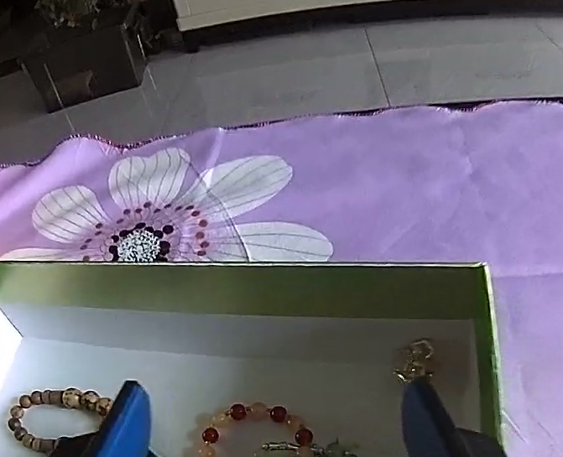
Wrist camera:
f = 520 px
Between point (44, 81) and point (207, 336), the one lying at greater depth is point (44, 81).
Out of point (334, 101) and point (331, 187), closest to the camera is point (331, 187).
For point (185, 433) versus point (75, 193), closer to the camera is point (185, 433).
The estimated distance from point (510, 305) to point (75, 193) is 351 mm.
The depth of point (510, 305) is 262 mm.
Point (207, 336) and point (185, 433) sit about 51 mm from each other.
